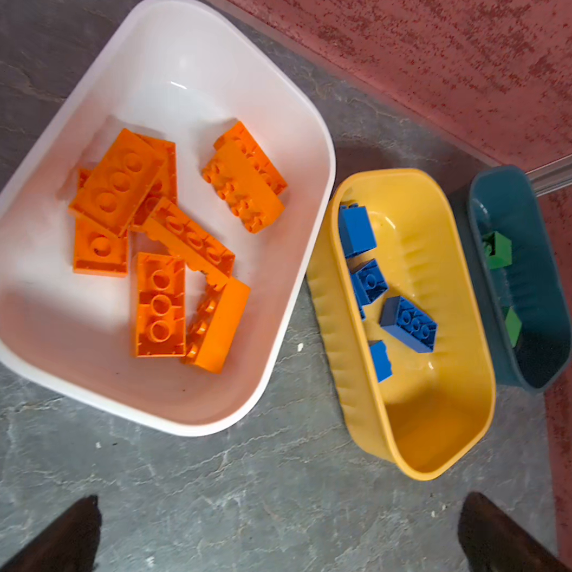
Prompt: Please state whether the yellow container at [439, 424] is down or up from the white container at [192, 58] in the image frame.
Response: Down.

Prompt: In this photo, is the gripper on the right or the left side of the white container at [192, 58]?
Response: Right.

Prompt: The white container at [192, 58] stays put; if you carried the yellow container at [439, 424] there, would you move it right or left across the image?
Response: Left.

